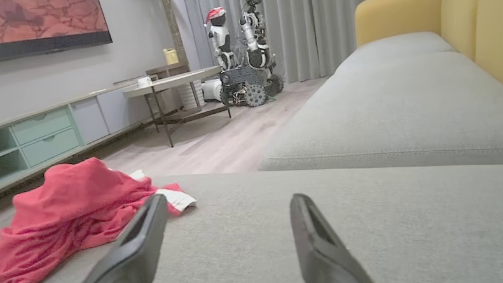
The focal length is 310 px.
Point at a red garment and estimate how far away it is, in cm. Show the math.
Location: (75, 212)
Endpoints: (43, 183), (83, 249)
Size in pixels = sqrt((83 - 43)^2 + (249 - 183)^2) = 77 px
True size ≈ 10.3 cm
Depth = focal length * true size / size in pixels = 310 * 10.3 / 77 = 41.5 cm
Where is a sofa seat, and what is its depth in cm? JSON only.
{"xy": [409, 109], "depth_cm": 67.4}
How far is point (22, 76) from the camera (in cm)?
224.1
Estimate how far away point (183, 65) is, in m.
3.259
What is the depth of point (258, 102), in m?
2.934
